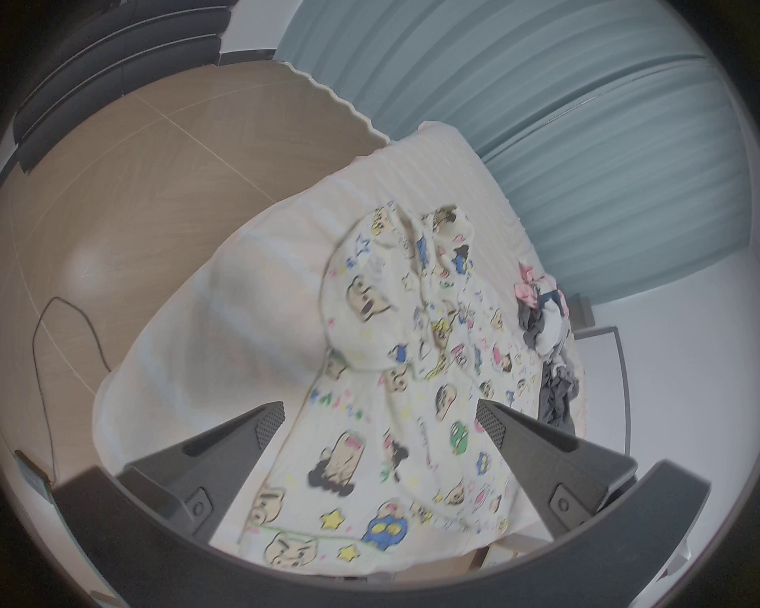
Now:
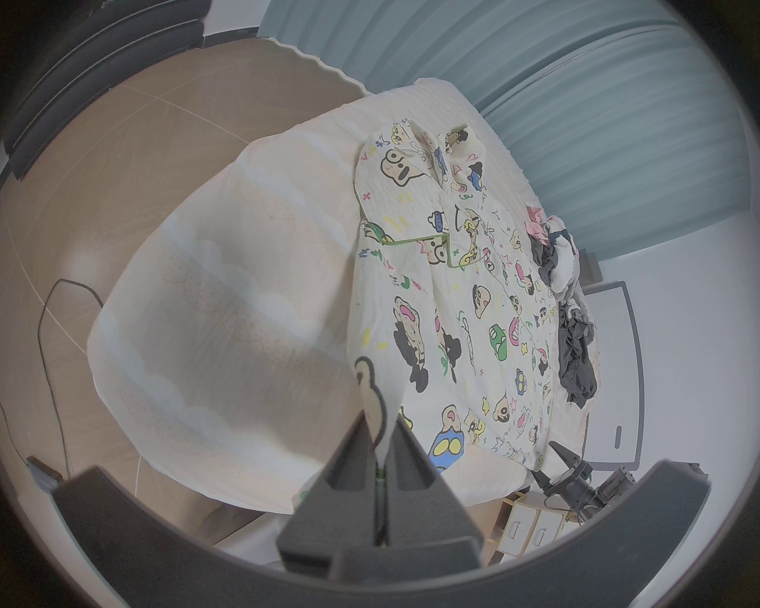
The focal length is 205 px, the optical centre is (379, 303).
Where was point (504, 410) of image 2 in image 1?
[457, 495]
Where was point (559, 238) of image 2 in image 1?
[548, 301]
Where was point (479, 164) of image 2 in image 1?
[465, 247]
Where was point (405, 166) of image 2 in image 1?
[370, 299]
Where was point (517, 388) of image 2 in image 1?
[478, 470]
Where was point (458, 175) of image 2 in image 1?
[442, 259]
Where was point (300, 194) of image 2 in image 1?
[262, 330]
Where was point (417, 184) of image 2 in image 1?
[380, 320]
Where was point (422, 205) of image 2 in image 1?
[383, 341]
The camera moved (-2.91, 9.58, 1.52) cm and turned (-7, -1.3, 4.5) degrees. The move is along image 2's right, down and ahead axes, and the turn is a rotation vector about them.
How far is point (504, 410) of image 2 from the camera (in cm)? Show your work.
Same point in image 1: (457, 495)
Lens distortion: too large to triangulate
Estimated depth ≈ 23.3 cm
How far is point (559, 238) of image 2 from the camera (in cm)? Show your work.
Same point in image 1: (548, 301)
Lens distortion: too large to triangulate
Estimated depth ≈ 49.5 cm
